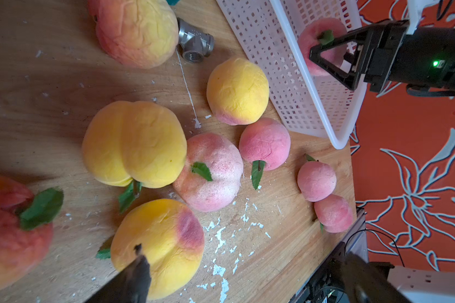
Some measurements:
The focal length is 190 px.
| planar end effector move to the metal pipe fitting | 53 mm left; 106 mm up |
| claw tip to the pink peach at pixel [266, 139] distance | 176 mm |
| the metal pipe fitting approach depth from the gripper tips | 199 mm |
